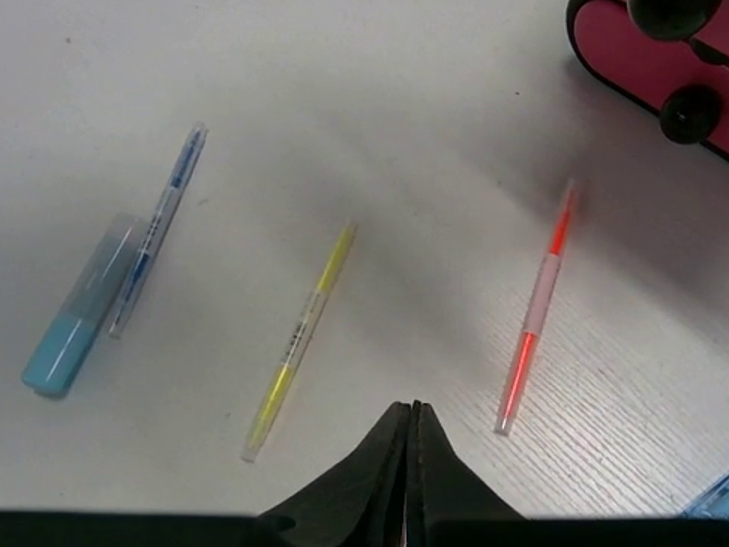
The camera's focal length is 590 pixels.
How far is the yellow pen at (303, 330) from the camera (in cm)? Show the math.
Physical span ≈ 14.9 cm
Opposite edges: (246, 461), (351, 224)
Span in pixels = √((351 − 246)² + (461 − 224)²) = 259 px
Depth = focal length × physical span ÷ span in pixels = 590 × 14.9 ÷ 259 = 33.9 cm
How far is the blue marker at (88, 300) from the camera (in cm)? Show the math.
Physical span ≈ 12.1 cm
Opposite edges: (39, 393), (133, 217)
Span in pixels = √((133 − 39)² + (393 − 217)²) = 200 px
Depth = focal length × physical span ÷ span in pixels = 590 × 12.1 ÷ 200 = 35.7 cm
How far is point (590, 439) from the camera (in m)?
0.297
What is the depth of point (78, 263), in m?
0.372
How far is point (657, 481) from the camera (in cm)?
28.6
